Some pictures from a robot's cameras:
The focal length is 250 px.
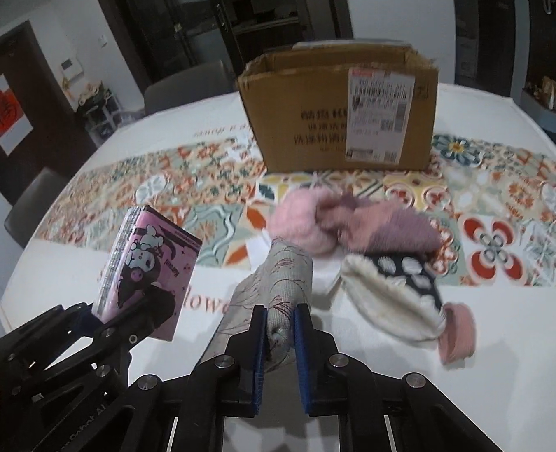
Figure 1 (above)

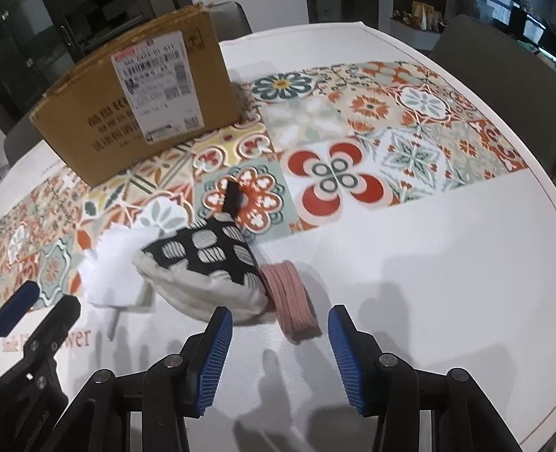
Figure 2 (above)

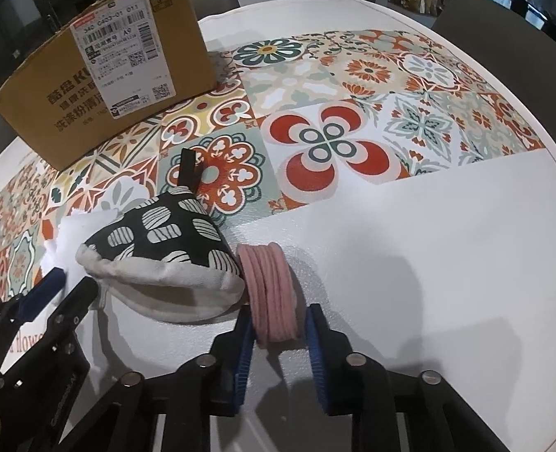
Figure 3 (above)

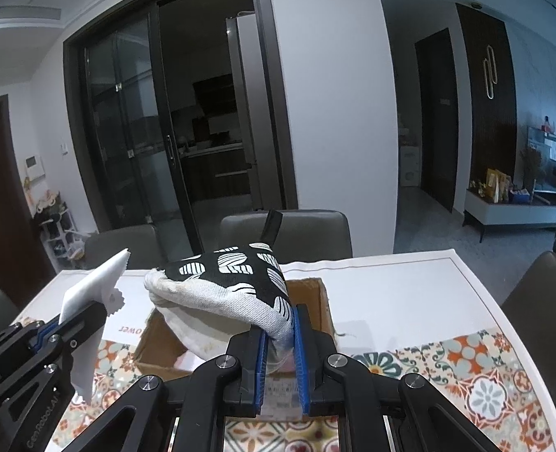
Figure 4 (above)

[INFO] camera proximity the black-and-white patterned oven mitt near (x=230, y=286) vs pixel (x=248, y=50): the black-and-white patterned oven mitt near (x=230, y=286)
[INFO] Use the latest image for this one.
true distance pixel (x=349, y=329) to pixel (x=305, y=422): 19.3 centimeters
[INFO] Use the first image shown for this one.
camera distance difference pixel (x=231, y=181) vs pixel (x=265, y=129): 7.6 centimeters
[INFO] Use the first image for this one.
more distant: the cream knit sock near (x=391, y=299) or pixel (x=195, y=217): pixel (x=195, y=217)
